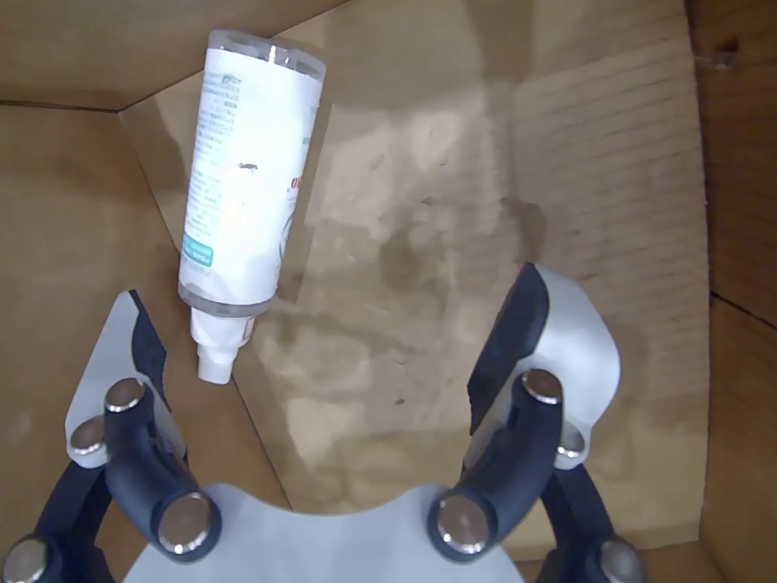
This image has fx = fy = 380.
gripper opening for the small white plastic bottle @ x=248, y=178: 4.1 centimeters
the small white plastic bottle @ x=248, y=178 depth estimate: 13.3 centimeters
